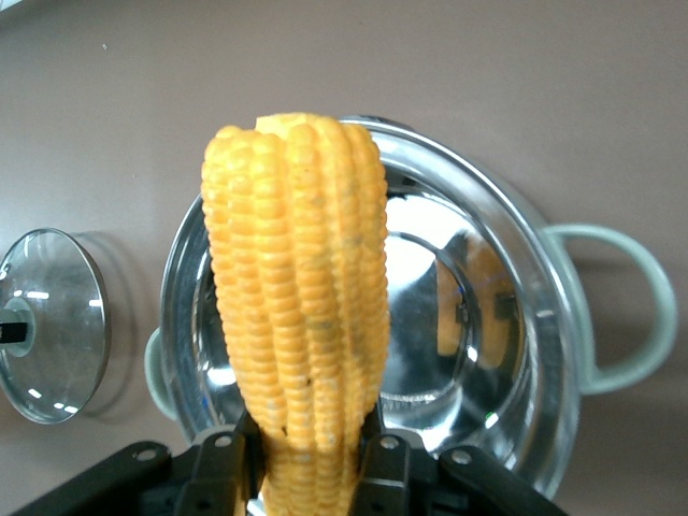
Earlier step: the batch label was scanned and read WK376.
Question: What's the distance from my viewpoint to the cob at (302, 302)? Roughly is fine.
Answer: ~11 cm

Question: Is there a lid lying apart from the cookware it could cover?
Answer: Yes, off to the left.

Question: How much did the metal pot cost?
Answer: The photo can't tell me what the pot cost.

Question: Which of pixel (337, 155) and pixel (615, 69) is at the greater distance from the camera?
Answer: pixel (615, 69)

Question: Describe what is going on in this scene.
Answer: A black gripper is holding an ear of corn upright in front of the camera. Behind it, a shiny metal pot with pale green handles sits on a plain greyish-brown surface. A round see-through lid with a dark knob lies to the left.

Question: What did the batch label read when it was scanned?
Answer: It read WK376.

